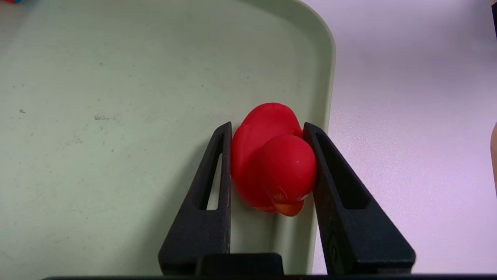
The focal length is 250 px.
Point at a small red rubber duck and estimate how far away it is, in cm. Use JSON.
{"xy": [271, 163], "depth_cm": 9.4}
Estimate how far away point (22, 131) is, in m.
0.116
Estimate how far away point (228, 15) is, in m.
0.161
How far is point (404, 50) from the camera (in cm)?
19.1
